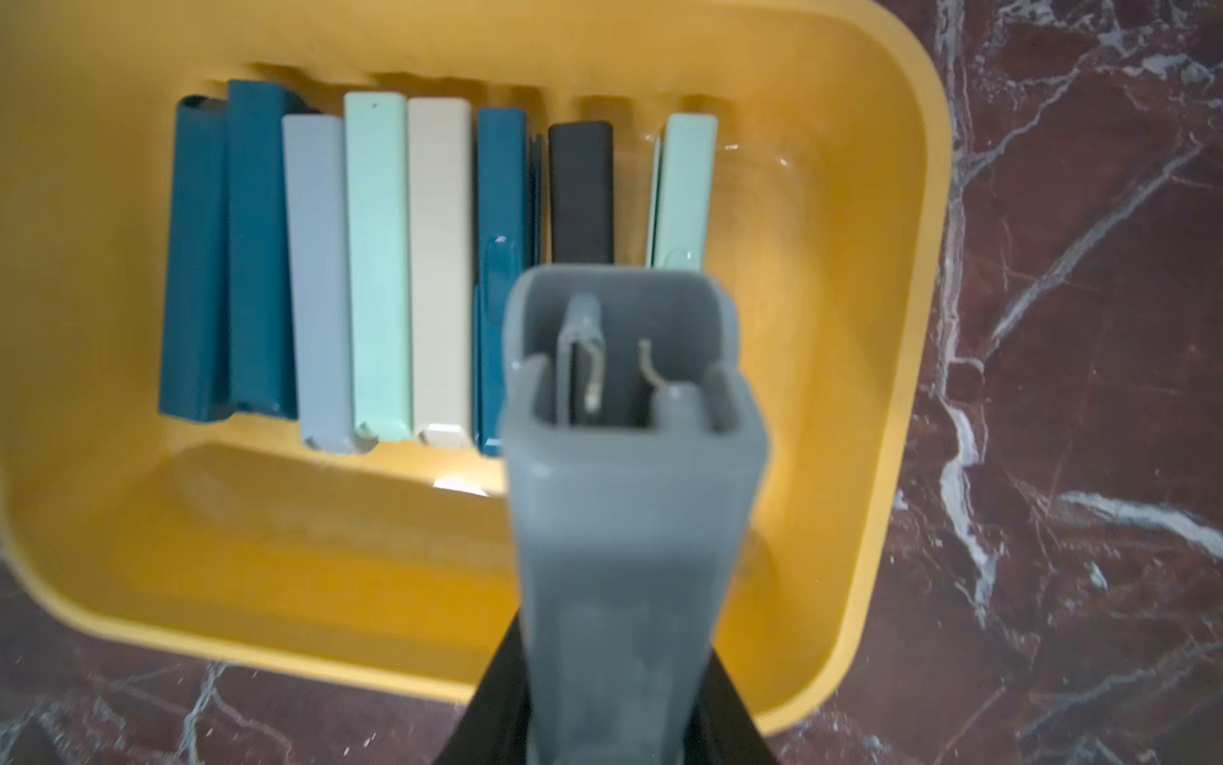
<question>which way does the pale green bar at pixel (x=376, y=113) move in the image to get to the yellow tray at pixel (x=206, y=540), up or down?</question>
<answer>down</answer>
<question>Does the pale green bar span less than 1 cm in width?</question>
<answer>no</answer>
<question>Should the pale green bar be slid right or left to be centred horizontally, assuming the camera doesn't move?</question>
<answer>right</answer>
